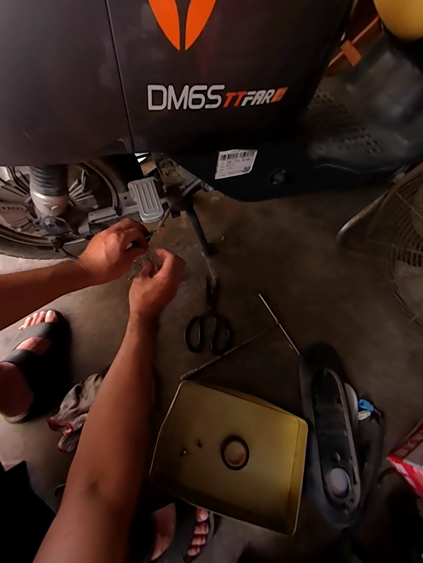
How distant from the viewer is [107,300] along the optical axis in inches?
27.50

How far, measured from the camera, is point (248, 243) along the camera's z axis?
2.658 feet

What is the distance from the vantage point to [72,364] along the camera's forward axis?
627mm

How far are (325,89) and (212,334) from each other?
2.555ft

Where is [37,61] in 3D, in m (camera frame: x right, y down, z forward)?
(-0.239, -0.303, 0.337)

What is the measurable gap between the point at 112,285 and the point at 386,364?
2.580 ft

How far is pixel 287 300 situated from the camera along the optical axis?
0.73 metres

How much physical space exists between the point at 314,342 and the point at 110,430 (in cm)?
54.6

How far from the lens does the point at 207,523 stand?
50.5 centimetres

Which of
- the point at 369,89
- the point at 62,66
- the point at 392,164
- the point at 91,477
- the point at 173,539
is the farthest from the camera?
the point at 369,89

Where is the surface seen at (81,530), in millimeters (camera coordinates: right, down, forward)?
(-125, 240, 236)

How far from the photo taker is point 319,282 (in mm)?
764

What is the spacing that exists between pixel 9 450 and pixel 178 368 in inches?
16.32

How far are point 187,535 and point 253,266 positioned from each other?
64.7 centimetres

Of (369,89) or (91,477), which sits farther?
(369,89)

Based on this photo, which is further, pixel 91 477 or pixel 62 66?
pixel 62 66

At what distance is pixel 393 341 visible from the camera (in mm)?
689

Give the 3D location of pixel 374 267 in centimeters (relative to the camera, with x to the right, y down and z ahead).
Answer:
(51.3, -4.4, 77.2)

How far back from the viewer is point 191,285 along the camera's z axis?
2.404 feet

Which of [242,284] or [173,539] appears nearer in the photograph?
[173,539]

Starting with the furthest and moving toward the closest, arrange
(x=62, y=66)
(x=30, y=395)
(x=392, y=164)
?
(x=392, y=164), (x=30, y=395), (x=62, y=66)

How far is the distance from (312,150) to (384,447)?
0.73 metres

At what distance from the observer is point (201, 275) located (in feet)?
2.46
